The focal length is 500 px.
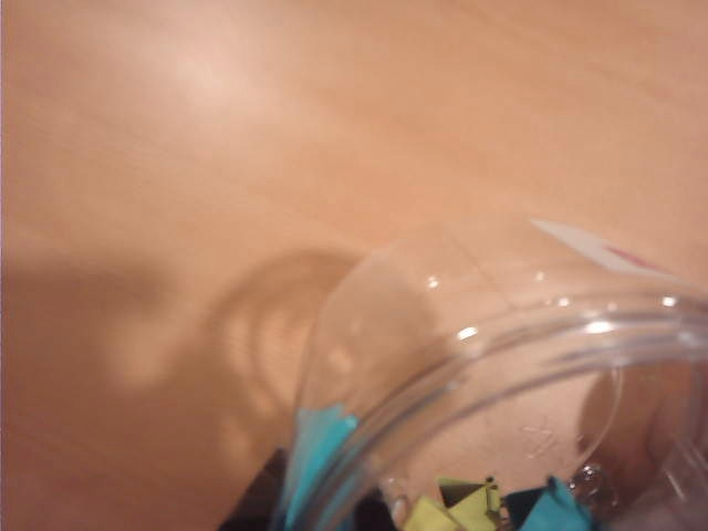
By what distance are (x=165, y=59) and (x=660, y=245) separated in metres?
0.252

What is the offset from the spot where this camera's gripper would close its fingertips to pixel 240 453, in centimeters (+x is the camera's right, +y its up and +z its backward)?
(-4.5, -4.4, -12.8)

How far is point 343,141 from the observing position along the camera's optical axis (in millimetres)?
241

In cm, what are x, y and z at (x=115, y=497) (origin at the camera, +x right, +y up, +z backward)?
(-10.8, -10.0, -22.0)

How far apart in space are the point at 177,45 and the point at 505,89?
0.526 feet

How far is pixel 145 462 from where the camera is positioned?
221 millimetres

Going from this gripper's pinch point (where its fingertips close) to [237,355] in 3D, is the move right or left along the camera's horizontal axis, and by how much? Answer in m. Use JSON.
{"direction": "left", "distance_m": 0.048}

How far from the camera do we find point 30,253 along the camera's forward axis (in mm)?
232

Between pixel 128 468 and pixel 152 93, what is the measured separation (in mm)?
173

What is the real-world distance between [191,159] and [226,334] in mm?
84

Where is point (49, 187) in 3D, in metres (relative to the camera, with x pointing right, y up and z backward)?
(-0.147, 0.037, -0.236)

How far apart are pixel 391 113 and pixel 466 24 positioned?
0.059 m

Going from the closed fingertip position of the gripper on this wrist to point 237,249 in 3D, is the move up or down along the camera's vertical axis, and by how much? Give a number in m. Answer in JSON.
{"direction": "up", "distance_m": 0.046}

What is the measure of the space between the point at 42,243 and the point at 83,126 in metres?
0.058

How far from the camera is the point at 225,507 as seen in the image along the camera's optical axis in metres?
0.220

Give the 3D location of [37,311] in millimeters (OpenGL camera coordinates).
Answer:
(-148, -20, -229)

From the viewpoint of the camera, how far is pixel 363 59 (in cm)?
24.6

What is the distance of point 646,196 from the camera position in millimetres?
239

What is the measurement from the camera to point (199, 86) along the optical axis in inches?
9.56

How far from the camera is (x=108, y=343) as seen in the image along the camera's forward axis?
22.7 cm

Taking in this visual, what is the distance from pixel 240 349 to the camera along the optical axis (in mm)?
228

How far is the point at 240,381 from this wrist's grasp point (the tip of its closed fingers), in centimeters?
14.0
